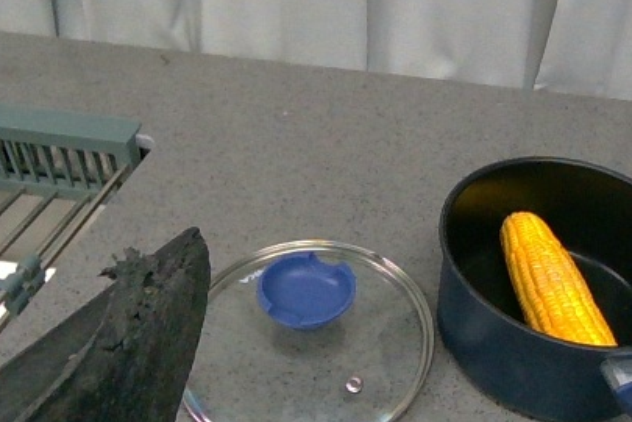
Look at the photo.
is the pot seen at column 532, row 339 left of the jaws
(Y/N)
N

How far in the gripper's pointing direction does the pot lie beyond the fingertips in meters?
The approach depth from the fingertips to the pot is about 0.156 m.

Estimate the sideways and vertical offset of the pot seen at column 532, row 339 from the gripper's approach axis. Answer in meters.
To center the pot seen at column 532, row 339 on the tool axis, the gripper moves 0.058 m right and 0.193 m down.

